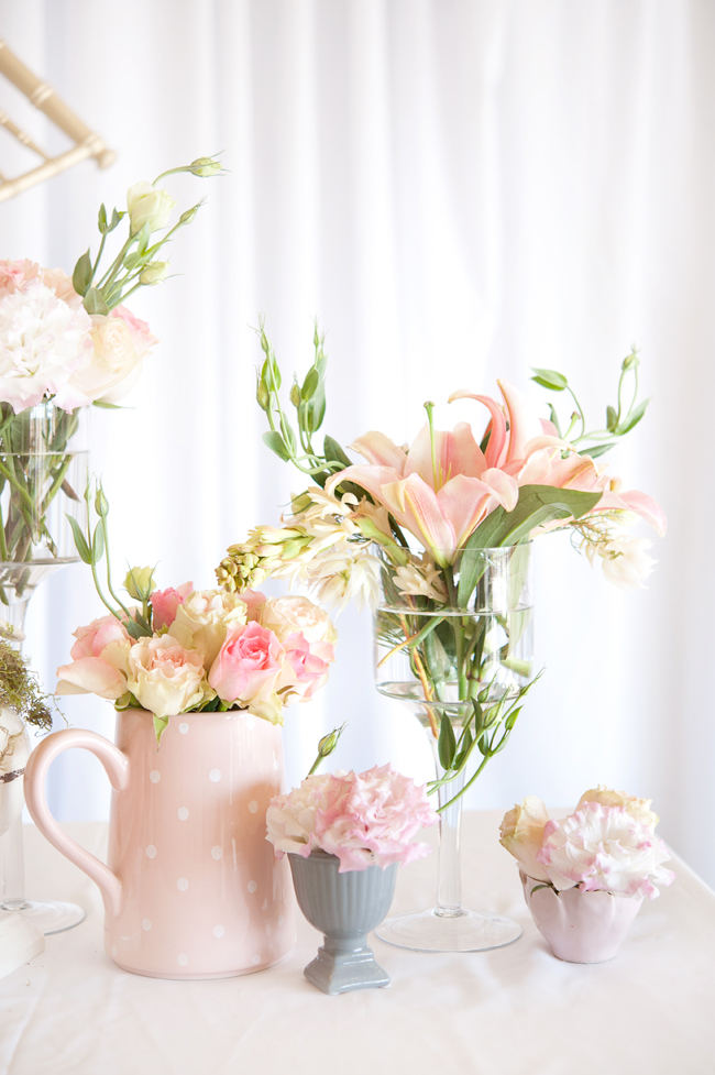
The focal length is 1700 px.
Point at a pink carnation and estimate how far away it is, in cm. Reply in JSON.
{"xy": [352, 818], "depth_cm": 116.6}
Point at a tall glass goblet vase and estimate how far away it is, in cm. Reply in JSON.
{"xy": [457, 708], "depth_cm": 127.8}
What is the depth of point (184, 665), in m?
1.187
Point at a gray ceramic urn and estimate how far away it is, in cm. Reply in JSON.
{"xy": [342, 919], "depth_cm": 118.3}
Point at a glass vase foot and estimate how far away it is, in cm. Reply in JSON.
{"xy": [449, 931], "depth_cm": 130.8}
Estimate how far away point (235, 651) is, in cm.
118.3
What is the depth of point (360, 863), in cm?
116.4
